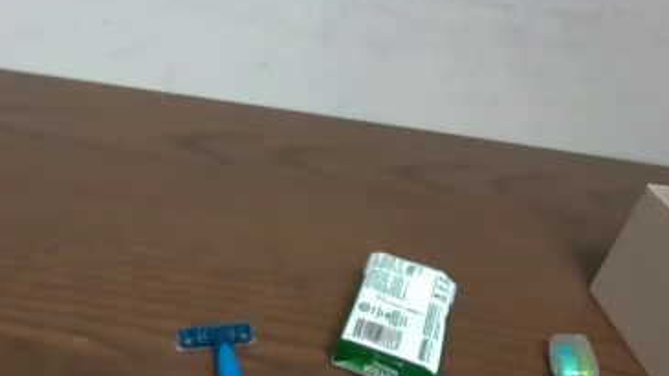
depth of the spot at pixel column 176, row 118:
0.543 meters
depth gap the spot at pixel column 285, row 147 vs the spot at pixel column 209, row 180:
0.073 meters
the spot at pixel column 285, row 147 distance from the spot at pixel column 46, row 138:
0.197 meters
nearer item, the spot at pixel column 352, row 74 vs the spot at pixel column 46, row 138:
the spot at pixel column 46, row 138
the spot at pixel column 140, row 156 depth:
0.473 meters
